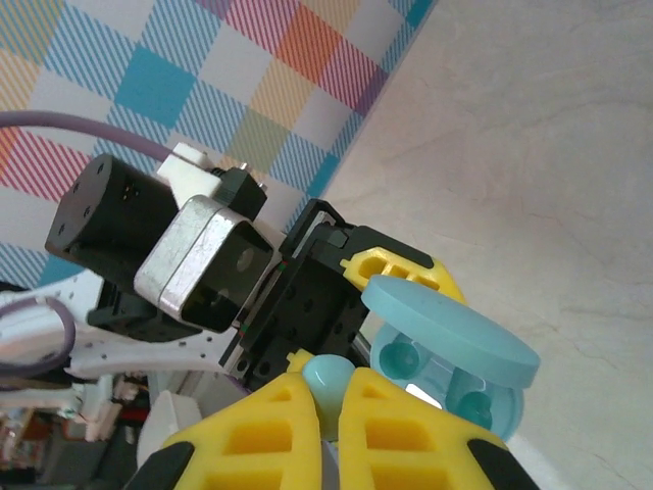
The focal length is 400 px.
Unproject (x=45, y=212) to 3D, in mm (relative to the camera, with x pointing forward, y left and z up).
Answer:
(588, 409, 50)

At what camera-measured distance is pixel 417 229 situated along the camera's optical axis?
1.644 ft

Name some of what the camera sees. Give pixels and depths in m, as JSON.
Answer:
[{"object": "blue earbud", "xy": [329, 376], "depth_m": 0.088}]

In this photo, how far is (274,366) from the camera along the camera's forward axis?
17.3 cm

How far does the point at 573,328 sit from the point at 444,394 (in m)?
0.254

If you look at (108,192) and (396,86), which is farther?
(396,86)

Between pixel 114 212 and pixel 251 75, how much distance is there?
497 mm

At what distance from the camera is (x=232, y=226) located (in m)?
0.134

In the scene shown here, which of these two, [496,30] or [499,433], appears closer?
[499,433]

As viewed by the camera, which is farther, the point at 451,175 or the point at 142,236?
the point at 451,175

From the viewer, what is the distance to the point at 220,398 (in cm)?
73.8

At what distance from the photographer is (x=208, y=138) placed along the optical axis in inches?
25.26

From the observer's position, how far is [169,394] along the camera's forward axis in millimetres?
775

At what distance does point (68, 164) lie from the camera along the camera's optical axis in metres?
0.575

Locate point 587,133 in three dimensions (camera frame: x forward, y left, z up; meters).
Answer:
(0.373, -0.250, 0.106)

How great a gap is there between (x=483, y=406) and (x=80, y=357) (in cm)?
43.8

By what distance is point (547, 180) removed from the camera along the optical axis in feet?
1.278

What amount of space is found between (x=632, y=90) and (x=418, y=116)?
0.255 metres
